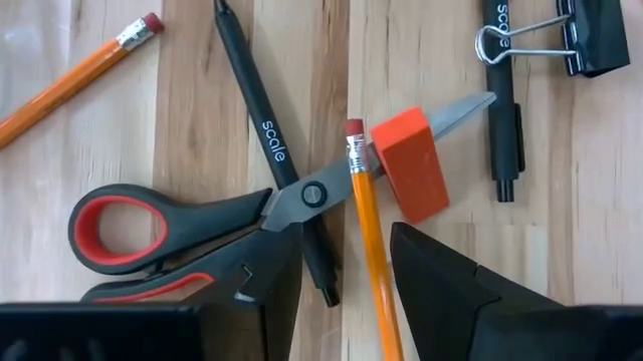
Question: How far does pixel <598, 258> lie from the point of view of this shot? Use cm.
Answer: 13.9

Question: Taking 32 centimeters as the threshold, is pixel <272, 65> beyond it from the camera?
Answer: No

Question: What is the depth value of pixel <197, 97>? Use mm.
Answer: 148

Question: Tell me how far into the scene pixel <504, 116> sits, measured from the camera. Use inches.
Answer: 5.3

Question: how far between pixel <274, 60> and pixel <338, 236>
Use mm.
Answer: 84

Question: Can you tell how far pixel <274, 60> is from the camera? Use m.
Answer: 0.147

